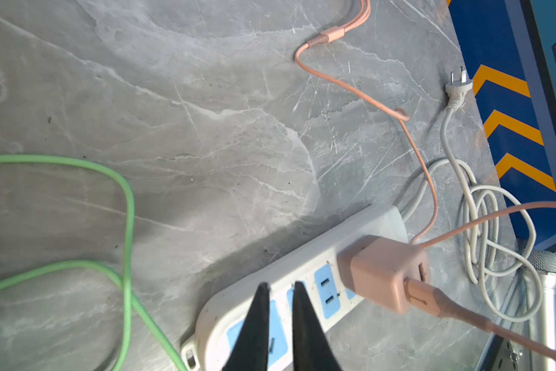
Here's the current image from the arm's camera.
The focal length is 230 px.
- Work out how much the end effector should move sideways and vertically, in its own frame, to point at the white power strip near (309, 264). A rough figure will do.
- right: 18 mm, then down: 46 mm
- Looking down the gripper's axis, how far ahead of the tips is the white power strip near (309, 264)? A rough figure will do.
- about 54 mm
